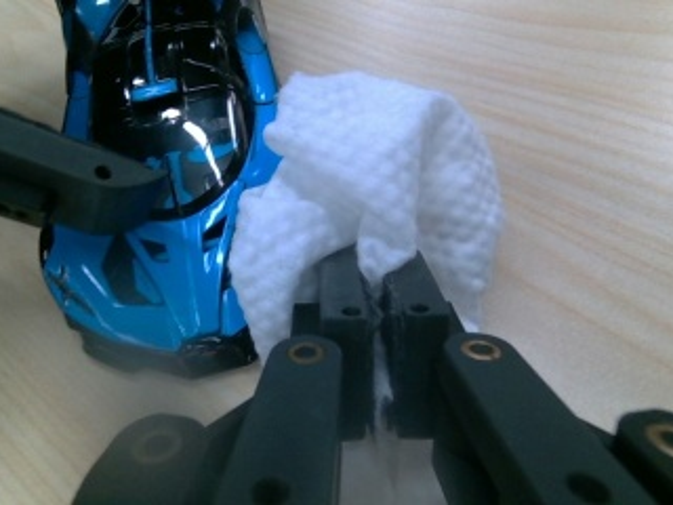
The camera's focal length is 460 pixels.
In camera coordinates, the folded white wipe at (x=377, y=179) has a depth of 75 mm.
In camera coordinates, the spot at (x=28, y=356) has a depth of 118 mm.
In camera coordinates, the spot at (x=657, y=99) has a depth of 138 mm.
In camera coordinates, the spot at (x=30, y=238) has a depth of 137 mm.
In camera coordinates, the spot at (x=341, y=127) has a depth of 80 mm.
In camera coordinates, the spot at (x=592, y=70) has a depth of 147 mm.
